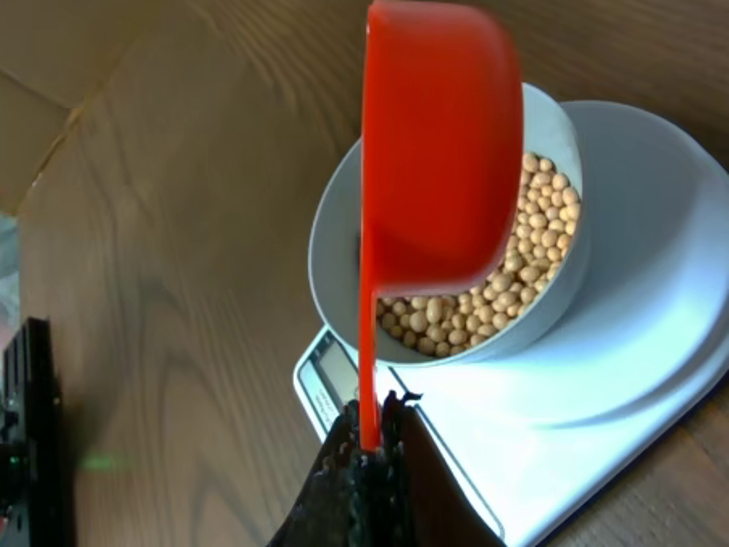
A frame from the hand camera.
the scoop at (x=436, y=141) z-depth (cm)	8.9
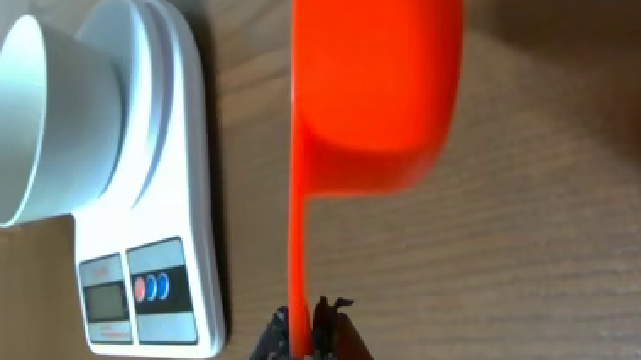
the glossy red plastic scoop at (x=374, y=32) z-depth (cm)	8.9
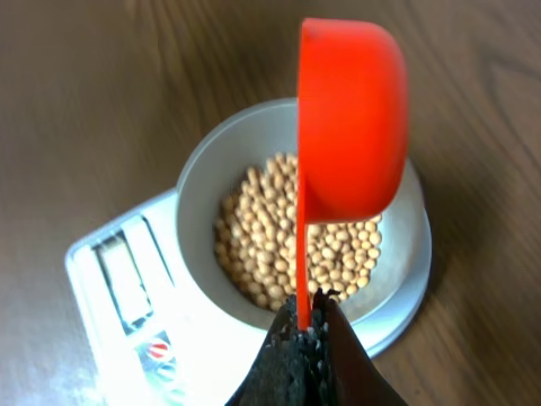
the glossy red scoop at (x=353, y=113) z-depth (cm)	8.9
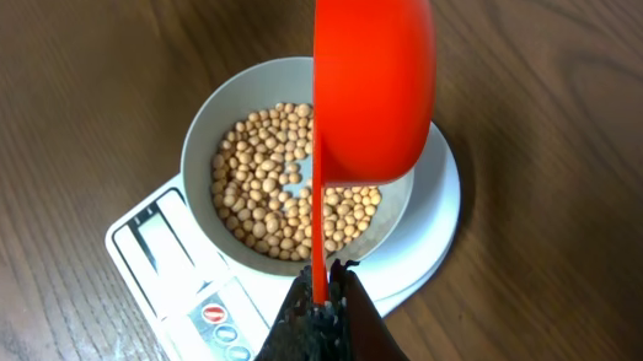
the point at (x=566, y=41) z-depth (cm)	31.5
